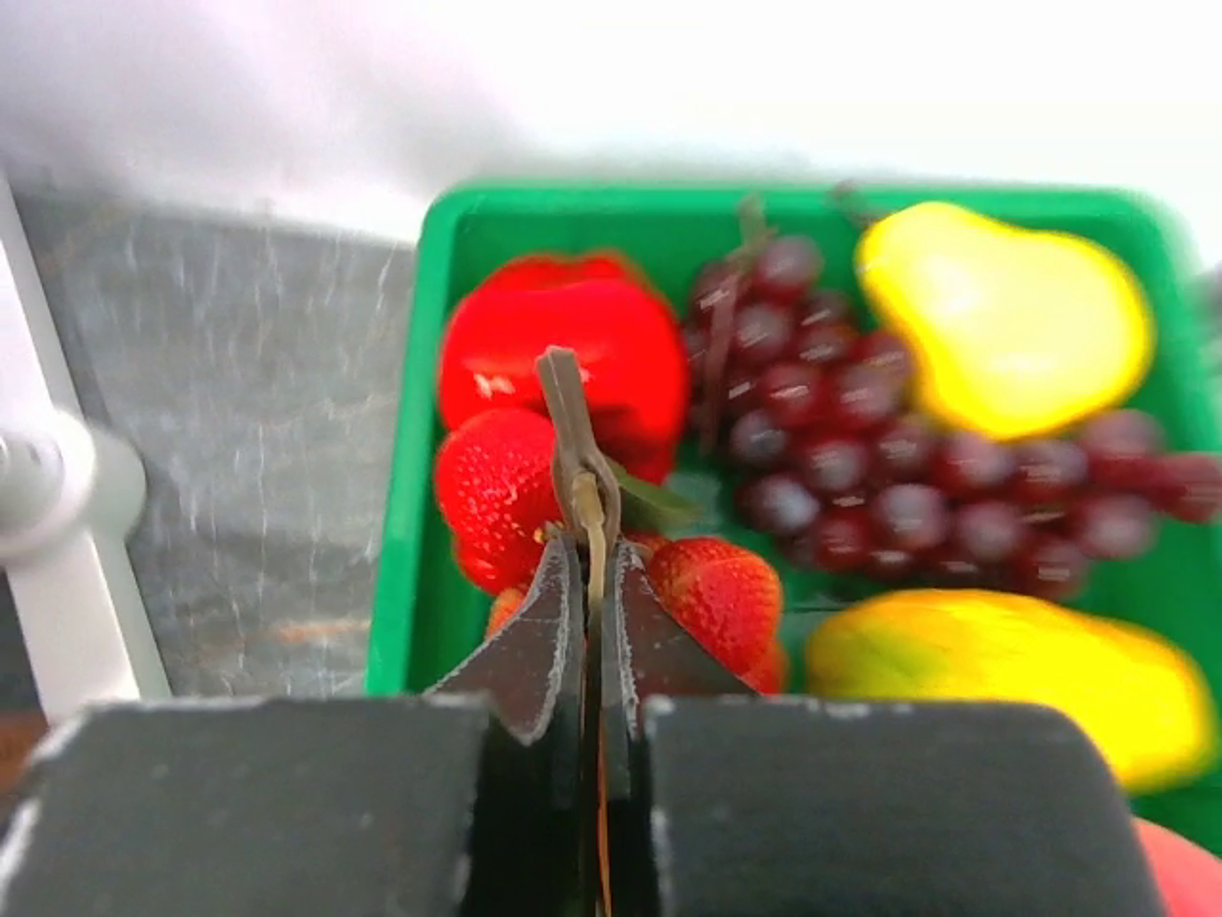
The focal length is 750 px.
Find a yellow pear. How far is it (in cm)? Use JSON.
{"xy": [1024, 323], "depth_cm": 22.2}
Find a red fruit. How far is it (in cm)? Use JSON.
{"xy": [718, 587], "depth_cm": 15.9}
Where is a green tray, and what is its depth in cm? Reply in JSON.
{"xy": [430, 616], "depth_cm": 21.5}
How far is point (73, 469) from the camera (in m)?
0.253
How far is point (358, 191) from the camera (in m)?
0.312
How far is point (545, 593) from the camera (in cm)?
11.5
